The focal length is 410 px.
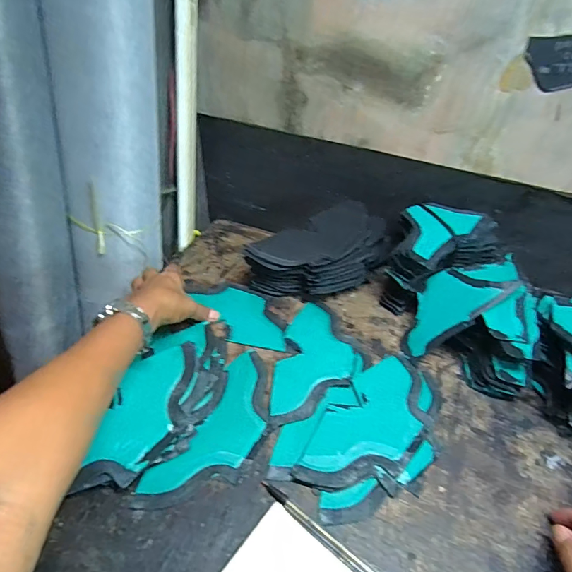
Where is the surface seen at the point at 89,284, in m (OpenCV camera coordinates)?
(-0.277, -0.001, 0.571)

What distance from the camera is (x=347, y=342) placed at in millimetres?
505

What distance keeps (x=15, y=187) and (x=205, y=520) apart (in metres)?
0.42

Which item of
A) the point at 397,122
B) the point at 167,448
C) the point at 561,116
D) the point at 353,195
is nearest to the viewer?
the point at 167,448

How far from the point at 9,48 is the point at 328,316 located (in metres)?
0.46

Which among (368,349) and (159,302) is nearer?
(159,302)

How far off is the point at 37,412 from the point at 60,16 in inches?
16.42

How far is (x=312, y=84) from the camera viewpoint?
1.872 ft

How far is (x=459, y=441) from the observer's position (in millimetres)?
418

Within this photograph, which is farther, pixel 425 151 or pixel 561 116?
pixel 425 151

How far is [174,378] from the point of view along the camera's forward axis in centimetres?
42.3

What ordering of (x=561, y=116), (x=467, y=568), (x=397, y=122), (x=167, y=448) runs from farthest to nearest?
(x=397, y=122)
(x=561, y=116)
(x=167, y=448)
(x=467, y=568)

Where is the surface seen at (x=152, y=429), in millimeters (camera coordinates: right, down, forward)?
(-127, 137, 388)

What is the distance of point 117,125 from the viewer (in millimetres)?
467

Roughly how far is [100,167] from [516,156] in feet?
1.68

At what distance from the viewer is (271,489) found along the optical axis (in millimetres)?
374

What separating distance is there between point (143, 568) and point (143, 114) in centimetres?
46.6

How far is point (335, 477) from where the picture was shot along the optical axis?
0.38m

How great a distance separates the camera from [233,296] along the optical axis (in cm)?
56.9

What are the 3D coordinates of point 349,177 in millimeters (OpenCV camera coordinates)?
(98, -168, 627)

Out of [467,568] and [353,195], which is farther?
[353,195]

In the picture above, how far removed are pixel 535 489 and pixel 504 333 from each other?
0.15 meters

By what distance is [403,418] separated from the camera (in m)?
0.42
